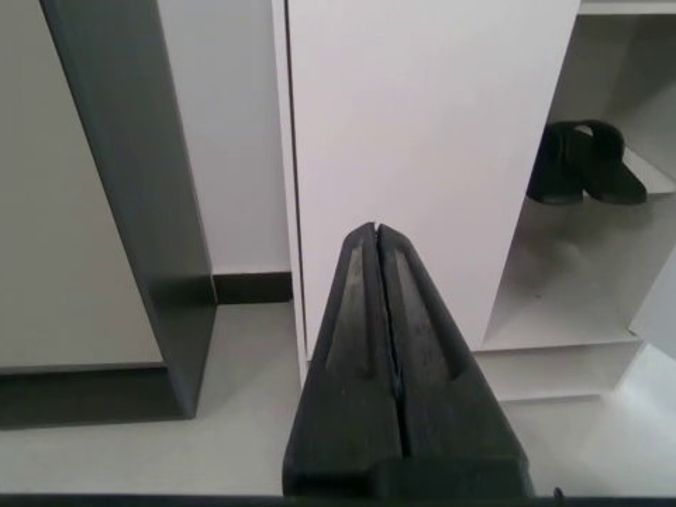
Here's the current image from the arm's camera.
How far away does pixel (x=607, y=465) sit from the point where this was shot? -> Roughly 26.7in from the viewpoint.
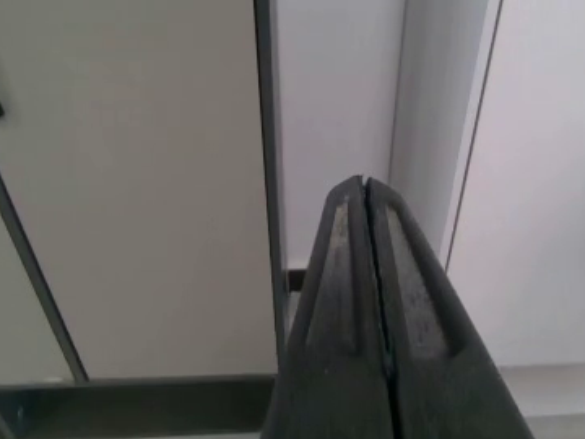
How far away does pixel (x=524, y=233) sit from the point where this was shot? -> Roughly 21.2in from the viewpoint.
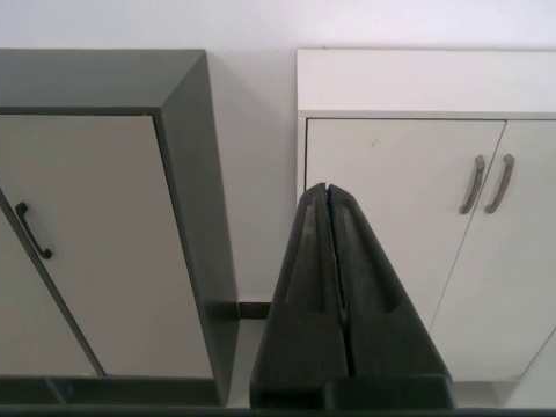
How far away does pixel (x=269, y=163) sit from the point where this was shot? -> Roughly 32.0in from the viewpoint.
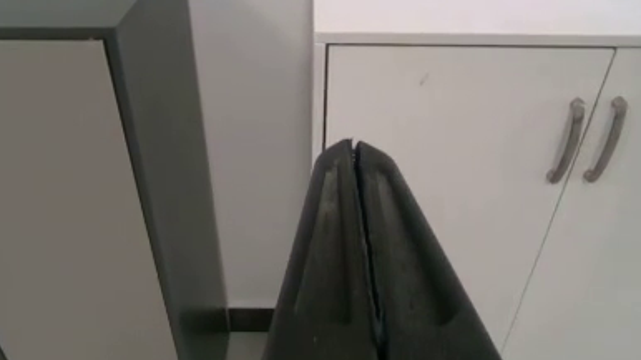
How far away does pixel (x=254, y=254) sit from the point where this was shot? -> Roughly 38.9in from the viewpoint.
